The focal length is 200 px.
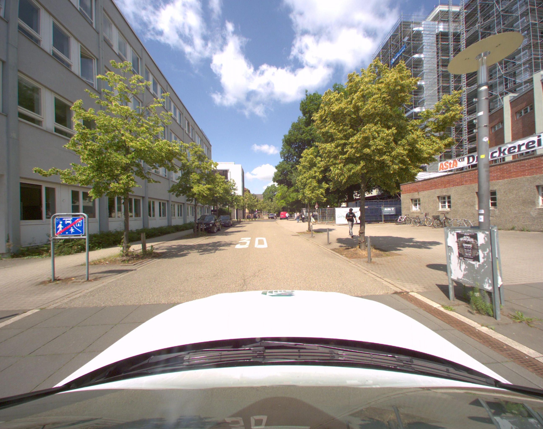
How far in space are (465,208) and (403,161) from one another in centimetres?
1248

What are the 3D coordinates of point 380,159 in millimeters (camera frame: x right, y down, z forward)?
(3029, -1544, 5853)

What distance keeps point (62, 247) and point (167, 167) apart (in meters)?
5.35

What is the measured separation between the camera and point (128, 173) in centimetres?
611

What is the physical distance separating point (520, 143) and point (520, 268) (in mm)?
11909

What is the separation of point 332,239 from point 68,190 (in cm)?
1407

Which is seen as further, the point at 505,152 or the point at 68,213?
the point at 505,152

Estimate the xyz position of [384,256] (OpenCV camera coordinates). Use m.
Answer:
(3.71, 1.43, 6.88)

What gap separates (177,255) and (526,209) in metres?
18.2

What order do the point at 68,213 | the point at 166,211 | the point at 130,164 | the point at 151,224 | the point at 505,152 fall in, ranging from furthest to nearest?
the point at 166,211, the point at 151,224, the point at 505,152, the point at 68,213, the point at 130,164

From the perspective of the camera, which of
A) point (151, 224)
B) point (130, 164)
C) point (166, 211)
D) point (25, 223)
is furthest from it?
point (166, 211)

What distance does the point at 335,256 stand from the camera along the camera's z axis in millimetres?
7078

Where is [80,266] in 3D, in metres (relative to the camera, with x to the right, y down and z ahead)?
(-5.96, 1.60, 6.20)

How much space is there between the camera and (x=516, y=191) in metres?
11.7

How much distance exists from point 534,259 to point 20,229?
17497mm

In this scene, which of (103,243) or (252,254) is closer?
(252,254)

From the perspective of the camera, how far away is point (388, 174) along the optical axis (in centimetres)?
674

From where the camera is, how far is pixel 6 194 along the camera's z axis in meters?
7.69

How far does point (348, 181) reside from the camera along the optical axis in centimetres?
863

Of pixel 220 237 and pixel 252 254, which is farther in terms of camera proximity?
pixel 220 237

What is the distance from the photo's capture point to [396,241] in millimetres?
9875

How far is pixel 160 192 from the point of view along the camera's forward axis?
1996 centimetres

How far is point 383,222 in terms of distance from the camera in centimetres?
2283
